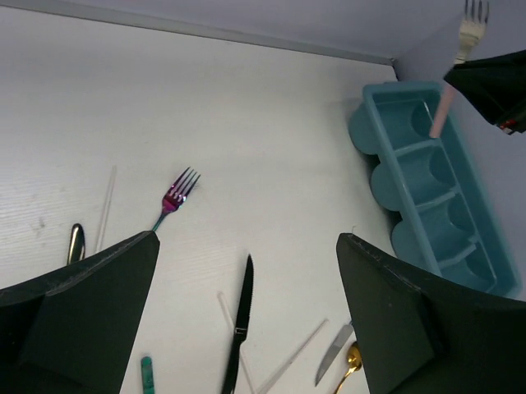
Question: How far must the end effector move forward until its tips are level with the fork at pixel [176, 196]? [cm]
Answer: Around 20.7 centimetres to go.

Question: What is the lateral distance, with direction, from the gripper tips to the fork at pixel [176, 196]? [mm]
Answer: Estimate: 112 millimetres left.

